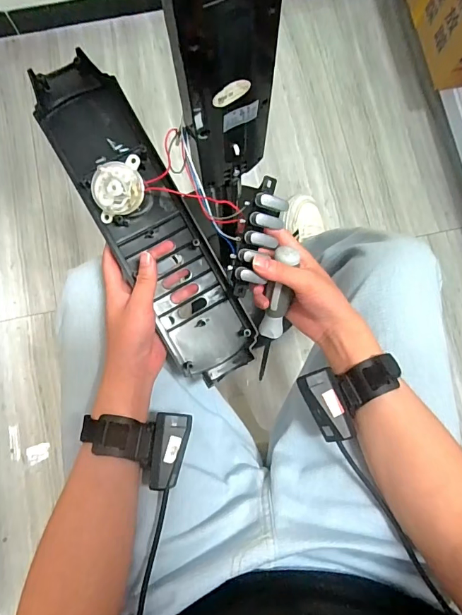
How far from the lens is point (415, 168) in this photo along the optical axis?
113.2cm

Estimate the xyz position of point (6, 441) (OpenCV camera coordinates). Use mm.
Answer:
(-528, 316, 984)

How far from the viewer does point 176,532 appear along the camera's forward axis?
0.398m

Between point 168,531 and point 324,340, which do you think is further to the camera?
point 324,340

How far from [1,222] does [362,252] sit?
0.961 metres

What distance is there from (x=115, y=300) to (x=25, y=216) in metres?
0.832

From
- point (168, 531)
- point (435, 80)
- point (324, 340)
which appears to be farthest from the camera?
point (435, 80)

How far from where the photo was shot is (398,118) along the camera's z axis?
1.174m

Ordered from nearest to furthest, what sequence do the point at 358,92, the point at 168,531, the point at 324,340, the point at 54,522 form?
the point at 54,522 < the point at 168,531 < the point at 324,340 < the point at 358,92

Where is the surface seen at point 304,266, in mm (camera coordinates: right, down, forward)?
(75, -42, 427)

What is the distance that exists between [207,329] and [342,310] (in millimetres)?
146

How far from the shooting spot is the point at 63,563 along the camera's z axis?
1.082 feet

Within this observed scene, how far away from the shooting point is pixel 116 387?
1.295 ft

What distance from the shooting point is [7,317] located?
3.394 feet

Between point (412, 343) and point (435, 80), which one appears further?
point (435, 80)

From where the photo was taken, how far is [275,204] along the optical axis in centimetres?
39.2

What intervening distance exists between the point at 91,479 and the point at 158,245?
0.238m

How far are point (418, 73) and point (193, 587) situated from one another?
1.322 m

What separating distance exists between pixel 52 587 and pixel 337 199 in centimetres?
101.8

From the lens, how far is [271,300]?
0.442m

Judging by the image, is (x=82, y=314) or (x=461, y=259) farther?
(x=461, y=259)

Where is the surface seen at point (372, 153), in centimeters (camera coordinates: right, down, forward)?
(38.6, -42.0, 114.2)

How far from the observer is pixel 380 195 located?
1114mm
